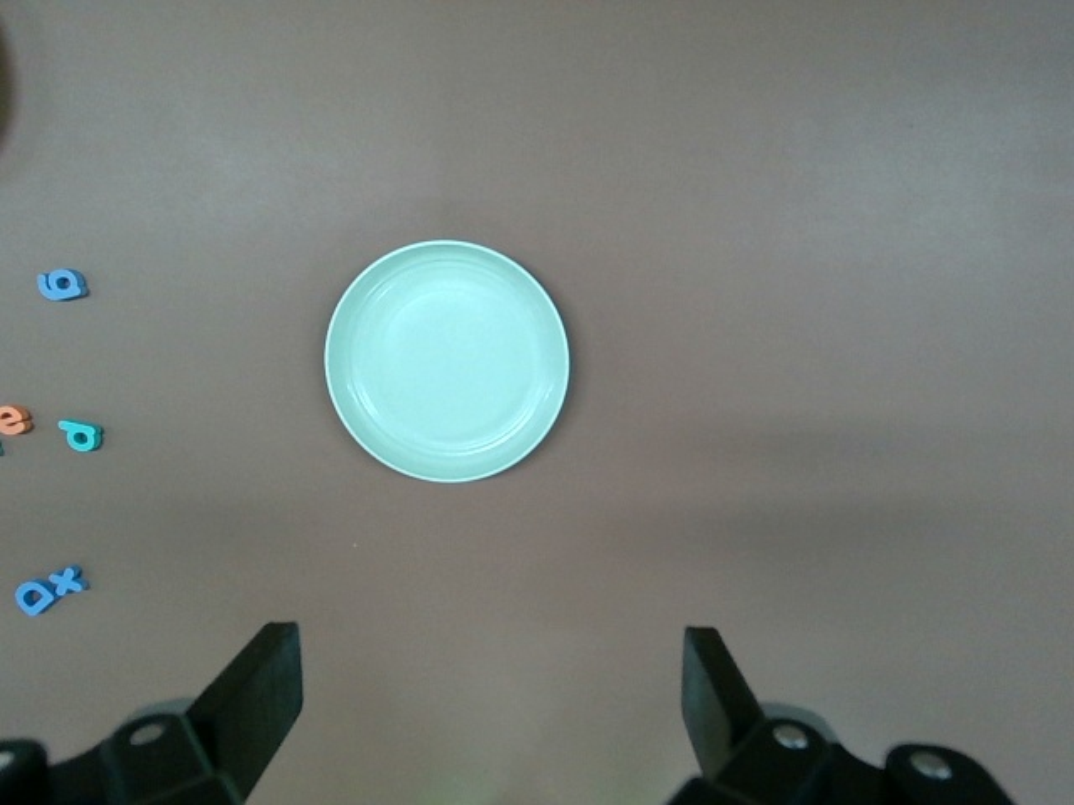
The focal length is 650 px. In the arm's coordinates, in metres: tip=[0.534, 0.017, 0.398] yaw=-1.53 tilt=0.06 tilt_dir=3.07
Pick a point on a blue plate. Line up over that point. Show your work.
Blue plate: at (445, 347)
Going straight down, the gripper lands at: (526, 396)
Gap right in the image: about -0.068 m
Gap up in the image: about 0.042 m
Image right, in the arm's axes = (cos(yaw), sin(yaw)) = (cos(-1.53), sin(-1.53)) = (0.041, -0.999)
Image up, in the arm's axes = (-sin(yaw), cos(yaw)) = (0.999, 0.041)
Move = gap right * image right + gap up * image up = -0.068 * (0.041, -0.999) + 0.042 * (0.999, 0.041) = (0.039, 0.070) m
Target = tip + move = (0.534, 0.017) + (0.039, 0.070) = (0.573, 0.087) m
Distance to move = sqrt(0.039^2 + 0.070^2) = 0.080 m
Lined up before moving (within 0.02 m)? 0.080 >= 0.02, so no
